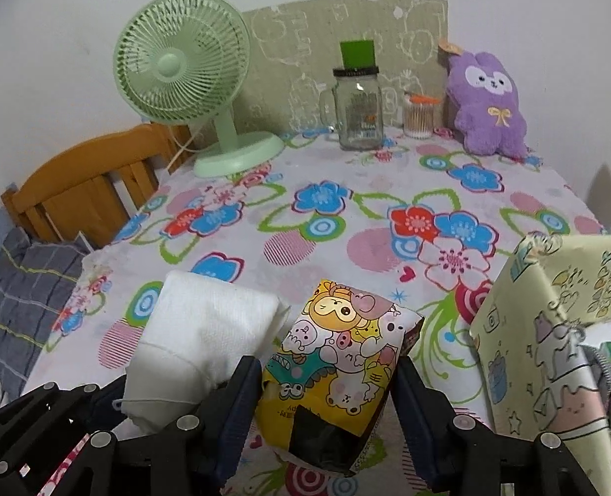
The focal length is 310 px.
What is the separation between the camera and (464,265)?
24.9 centimetres

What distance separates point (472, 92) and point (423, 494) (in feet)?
1.770

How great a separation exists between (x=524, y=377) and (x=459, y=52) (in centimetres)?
56.5

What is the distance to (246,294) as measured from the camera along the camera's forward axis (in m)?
0.138

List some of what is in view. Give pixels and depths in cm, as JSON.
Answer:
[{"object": "pale yellow cartoon-printed box", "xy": [526, 344], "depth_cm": 10.9}, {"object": "purple plush rabbit", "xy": [487, 102], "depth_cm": 39.6}, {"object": "colourful cartoon-printed soft pack", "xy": [338, 369], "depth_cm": 10.6}]

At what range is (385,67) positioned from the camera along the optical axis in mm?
500

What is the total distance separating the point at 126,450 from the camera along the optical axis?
5.9cm

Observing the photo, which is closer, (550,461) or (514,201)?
(550,461)

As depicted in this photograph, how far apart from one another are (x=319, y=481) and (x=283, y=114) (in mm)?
618

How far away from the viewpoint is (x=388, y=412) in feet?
0.539

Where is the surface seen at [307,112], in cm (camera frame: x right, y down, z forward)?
(0.1, -28.1, 58.4)

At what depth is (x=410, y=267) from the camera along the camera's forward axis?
258 millimetres

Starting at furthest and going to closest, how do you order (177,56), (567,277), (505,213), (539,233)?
(177,56) > (505,213) > (539,233) > (567,277)

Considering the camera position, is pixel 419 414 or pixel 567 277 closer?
pixel 419 414

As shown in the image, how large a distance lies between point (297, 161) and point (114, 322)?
1.150 ft

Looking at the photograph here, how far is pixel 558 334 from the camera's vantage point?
0.086 meters

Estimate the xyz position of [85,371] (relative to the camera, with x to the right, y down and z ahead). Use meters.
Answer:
(-0.221, 0.111, 0.224)

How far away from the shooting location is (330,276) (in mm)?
266
